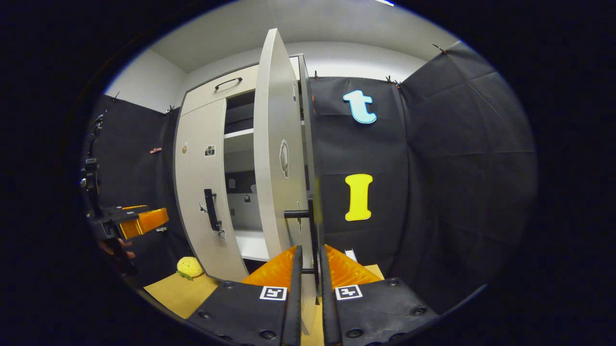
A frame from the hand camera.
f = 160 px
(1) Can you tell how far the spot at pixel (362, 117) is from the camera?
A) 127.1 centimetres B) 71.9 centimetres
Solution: B
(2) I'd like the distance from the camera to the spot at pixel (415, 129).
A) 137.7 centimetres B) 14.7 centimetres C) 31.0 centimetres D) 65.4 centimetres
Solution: D
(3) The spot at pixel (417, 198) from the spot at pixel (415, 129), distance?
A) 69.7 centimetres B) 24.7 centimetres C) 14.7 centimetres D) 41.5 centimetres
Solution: D
